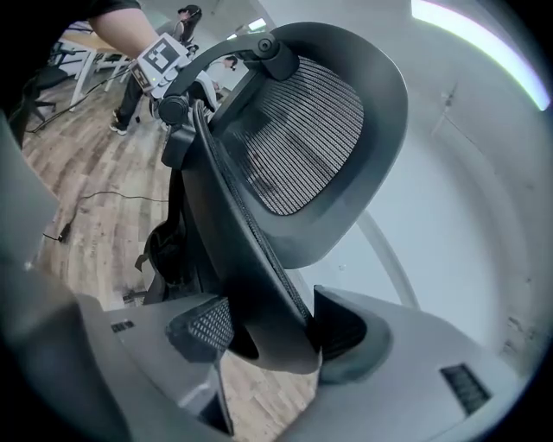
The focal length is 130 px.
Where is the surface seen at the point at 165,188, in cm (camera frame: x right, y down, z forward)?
(-116.7, -34.9, 112.3)

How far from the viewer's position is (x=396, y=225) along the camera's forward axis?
1.089 meters

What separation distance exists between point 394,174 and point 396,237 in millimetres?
707

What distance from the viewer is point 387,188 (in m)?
1.161

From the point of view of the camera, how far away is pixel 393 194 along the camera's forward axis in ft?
3.691

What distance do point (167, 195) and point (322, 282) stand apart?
6.561 feet

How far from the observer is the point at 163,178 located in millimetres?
1157

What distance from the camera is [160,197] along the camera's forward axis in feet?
3.368

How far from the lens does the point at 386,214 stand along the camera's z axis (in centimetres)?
114.8

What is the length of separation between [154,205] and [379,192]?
228.5cm

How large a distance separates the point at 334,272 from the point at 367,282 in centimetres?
39.9

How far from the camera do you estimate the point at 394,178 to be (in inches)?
44.37

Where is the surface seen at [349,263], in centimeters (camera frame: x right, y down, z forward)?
(84.5, 48.4, 134.0)

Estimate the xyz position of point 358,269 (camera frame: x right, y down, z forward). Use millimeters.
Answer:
(933, 547, 1285)

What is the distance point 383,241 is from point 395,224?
0.716 ft

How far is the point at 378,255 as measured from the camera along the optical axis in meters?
1.194

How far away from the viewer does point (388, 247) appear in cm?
112.6
